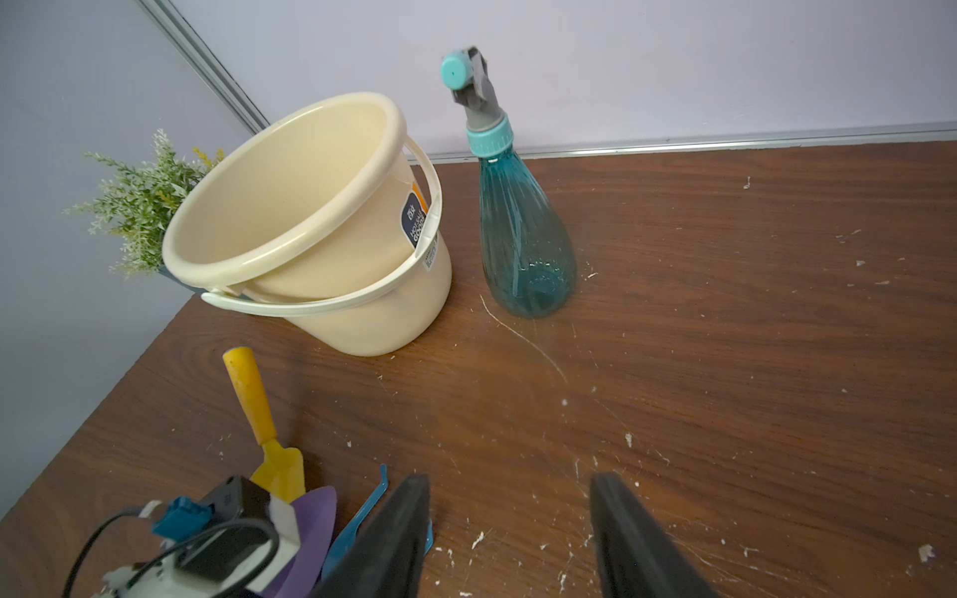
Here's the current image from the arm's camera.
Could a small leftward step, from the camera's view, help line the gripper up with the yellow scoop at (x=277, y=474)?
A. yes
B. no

A

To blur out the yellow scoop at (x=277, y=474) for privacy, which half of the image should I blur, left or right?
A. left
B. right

A

